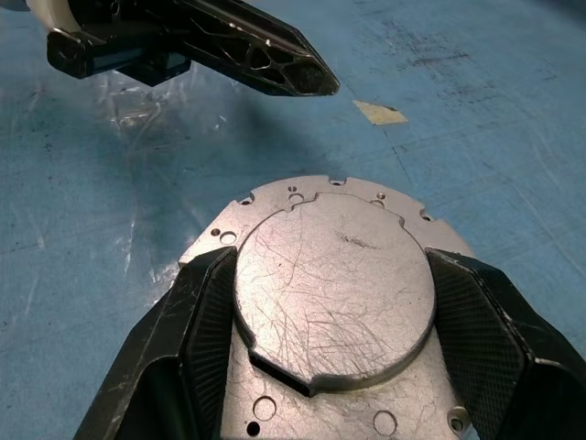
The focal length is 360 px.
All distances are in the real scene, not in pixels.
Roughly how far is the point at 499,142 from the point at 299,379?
20.0 cm

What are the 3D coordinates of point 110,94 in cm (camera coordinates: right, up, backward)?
(-10.3, 7.5, -20.8)

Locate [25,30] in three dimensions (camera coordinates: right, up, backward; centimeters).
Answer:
(-17.7, 13.0, -24.0)

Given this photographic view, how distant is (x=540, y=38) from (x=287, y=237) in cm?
34.5

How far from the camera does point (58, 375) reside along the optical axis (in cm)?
11.8

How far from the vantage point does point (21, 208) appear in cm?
15.5

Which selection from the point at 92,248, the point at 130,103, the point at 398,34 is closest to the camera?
the point at 92,248

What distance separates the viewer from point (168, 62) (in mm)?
149

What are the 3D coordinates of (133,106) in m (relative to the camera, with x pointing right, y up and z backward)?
(-0.088, 0.066, -0.203)

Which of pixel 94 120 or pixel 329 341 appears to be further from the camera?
pixel 94 120

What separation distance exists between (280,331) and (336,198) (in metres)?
0.05

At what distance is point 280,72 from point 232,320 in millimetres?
102

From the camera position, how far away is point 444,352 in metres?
0.09

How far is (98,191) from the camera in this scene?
0.540 ft

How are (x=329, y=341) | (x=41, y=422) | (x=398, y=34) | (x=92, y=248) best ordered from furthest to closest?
(x=398, y=34) > (x=92, y=248) > (x=41, y=422) > (x=329, y=341)

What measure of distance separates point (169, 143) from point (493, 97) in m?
0.21

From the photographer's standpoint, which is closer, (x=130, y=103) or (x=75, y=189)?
(x=75, y=189)

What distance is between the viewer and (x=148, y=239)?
0.498 ft

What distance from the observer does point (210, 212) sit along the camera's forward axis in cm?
16.3

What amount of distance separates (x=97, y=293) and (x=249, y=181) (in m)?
0.08

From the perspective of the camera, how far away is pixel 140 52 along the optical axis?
0.13 m

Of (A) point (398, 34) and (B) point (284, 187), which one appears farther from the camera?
(A) point (398, 34)

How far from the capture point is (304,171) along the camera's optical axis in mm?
183
